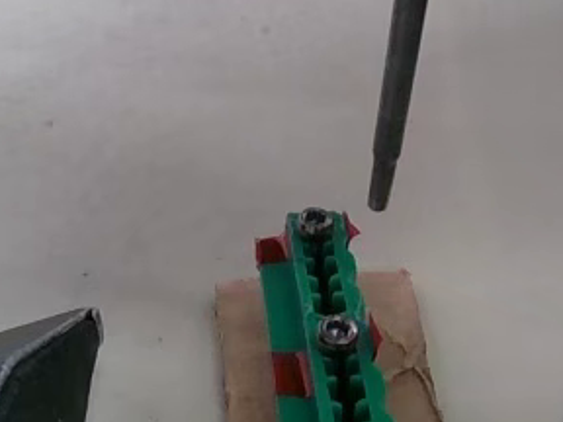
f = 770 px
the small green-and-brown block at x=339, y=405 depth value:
8.8cm.
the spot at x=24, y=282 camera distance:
12.5cm.
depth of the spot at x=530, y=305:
12.0cm.
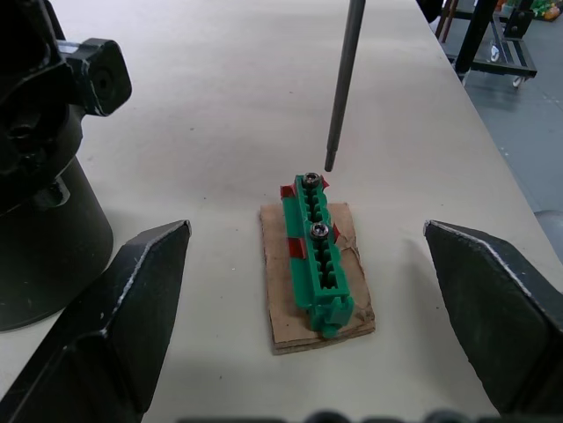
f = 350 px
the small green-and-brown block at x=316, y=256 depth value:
9.2cm.
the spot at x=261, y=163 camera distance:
14.1cm.
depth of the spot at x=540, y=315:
5.9cm.
